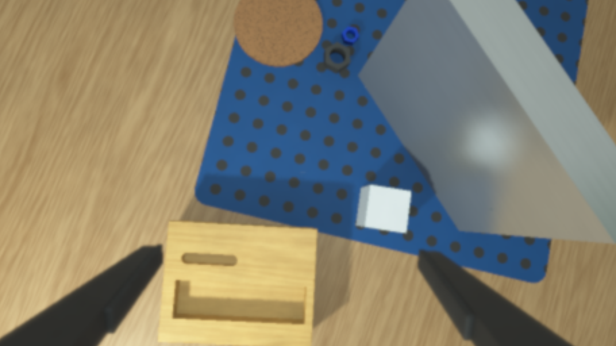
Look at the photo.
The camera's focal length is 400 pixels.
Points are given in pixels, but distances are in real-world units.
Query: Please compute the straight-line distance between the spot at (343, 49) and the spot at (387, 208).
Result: approximately 6.7 inches
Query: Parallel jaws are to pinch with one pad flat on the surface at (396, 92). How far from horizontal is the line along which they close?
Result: approximately 0°
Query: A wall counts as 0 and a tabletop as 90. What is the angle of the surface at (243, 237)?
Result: approximately 90°
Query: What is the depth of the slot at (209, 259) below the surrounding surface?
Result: approximately 0.5 inches
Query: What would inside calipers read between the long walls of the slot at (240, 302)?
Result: approximately 1.3 inches
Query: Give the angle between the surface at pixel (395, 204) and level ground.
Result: approximately 0°
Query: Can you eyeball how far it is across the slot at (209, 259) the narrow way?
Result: approximately 0.4 inches
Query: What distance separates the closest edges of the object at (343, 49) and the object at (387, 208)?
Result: approximately 4.9 inches
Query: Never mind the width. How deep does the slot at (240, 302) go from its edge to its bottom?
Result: approximately 0.8 inches
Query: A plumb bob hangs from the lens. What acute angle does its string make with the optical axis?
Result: approximately 8°
